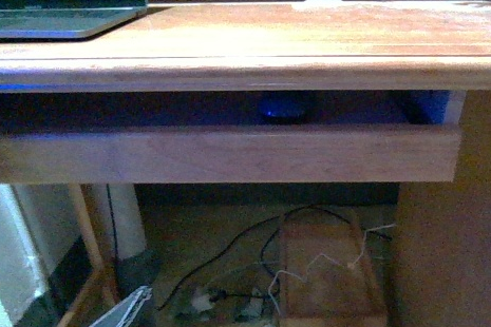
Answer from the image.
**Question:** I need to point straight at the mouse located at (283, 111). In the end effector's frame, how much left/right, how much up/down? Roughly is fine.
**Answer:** 1 centimeter left; 4 centimeters down

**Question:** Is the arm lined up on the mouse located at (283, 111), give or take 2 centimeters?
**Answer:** No

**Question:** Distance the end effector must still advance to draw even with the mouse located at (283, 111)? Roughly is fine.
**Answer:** Approx. 29 centimeters

